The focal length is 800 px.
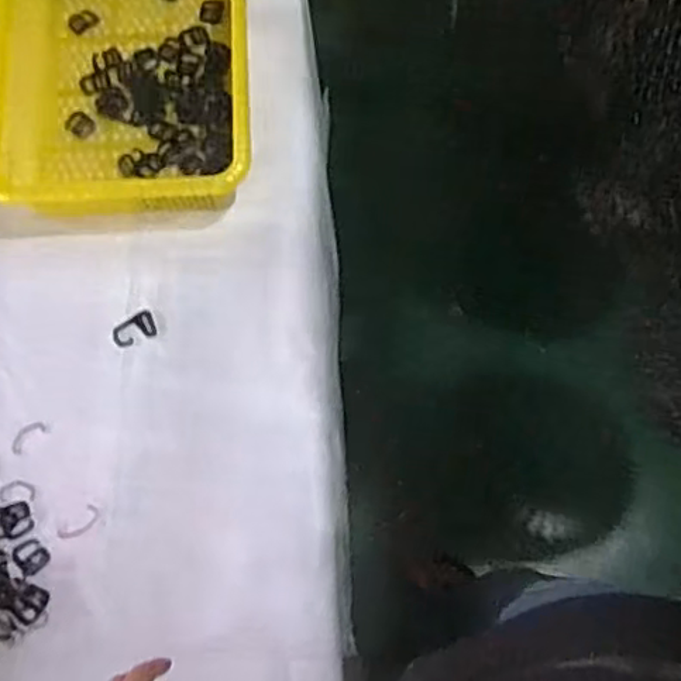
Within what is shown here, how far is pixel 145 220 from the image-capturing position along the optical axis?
0.876 m

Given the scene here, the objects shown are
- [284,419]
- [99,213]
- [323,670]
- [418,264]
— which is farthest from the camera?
[418,264]

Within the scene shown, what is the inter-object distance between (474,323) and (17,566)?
1.082 meters

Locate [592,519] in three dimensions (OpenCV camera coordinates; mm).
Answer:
(440, 312, 1368)

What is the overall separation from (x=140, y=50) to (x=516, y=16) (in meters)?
0.826

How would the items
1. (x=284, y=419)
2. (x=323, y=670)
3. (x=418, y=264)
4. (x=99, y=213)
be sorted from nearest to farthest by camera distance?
(x=323, y=670) < (x=284, y=419) < (x=99, y=213) < (x=418, y=264)

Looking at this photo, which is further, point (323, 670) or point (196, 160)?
point (196, 160)

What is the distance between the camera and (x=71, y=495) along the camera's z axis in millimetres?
777

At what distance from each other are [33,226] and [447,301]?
3.170 ft

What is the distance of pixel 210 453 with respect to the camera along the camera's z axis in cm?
79.0

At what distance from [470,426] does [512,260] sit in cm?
34.5

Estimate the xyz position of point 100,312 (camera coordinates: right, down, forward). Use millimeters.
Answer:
(-244, -29, 840)

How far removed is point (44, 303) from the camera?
84.5 cm

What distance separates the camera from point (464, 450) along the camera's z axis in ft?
5.145

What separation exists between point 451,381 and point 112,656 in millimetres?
1027

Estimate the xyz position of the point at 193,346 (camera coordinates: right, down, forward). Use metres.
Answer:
(-0.148, 0.006, 0.827)

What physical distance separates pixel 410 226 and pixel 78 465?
1.098 meters

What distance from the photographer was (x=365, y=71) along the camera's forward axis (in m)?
1.677

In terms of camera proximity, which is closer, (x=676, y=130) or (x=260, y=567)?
(x=260, y=567)

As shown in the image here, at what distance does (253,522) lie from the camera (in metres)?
0.767

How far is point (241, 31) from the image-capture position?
0.861m

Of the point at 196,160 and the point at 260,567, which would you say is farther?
the point at 196,160

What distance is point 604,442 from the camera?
1.382m
